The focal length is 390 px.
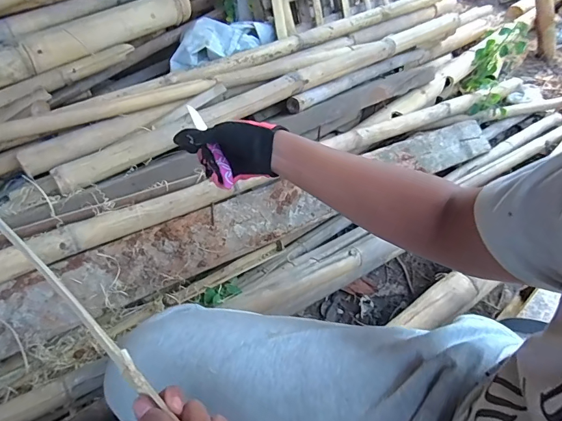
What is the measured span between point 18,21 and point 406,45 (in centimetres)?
105.1

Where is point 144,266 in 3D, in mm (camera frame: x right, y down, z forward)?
(-264, 108, 739)

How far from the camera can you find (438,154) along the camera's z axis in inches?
46.91

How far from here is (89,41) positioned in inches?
34.93

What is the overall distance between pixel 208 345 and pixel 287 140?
284 mm

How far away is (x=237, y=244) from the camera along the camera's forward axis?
0.837 meters

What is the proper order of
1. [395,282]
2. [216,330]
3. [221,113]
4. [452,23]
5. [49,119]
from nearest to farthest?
[216,330]
[49,119]
[221,113]
[395,282]
[452,23]

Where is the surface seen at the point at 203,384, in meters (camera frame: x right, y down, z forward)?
(-0.084, 0.186, 0.424)

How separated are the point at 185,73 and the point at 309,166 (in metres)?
0.554

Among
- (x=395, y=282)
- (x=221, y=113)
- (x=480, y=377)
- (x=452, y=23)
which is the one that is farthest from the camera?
(x=452, y=23)

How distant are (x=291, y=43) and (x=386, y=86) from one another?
1.003ft

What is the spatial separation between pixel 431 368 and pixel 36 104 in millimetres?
874

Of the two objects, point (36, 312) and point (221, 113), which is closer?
point (36, 312)

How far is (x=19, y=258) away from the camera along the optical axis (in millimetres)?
623

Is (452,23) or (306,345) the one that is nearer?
(306,345)

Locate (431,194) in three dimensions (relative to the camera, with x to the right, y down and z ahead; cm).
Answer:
(17.3, -1.9, 46.7)

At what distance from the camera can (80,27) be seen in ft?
2.809

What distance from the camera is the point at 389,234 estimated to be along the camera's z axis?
504mm

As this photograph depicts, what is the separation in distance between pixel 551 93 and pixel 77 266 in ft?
5.965

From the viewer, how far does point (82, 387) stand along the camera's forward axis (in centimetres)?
58.8

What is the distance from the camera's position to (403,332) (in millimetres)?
505

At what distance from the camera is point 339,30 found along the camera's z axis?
123.4 cm

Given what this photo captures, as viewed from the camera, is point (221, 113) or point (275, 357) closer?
point (275, 357)
